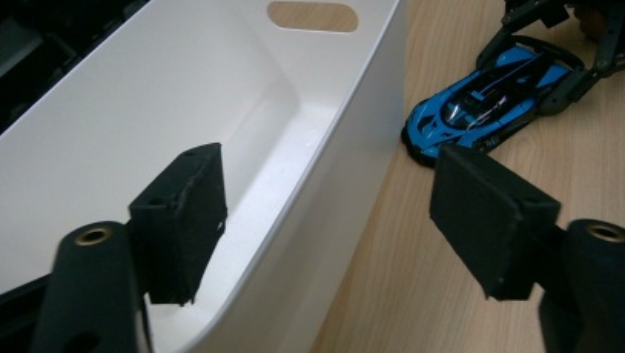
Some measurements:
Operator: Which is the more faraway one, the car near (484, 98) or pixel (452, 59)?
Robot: pixel (452, 59)
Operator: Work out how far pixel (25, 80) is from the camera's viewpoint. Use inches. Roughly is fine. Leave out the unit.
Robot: 67
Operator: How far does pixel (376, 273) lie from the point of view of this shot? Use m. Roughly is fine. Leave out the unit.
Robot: 0.24
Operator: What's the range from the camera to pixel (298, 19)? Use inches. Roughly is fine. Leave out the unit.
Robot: 18
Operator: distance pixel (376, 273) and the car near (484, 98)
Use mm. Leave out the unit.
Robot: 166
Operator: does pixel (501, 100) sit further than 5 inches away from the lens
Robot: yes
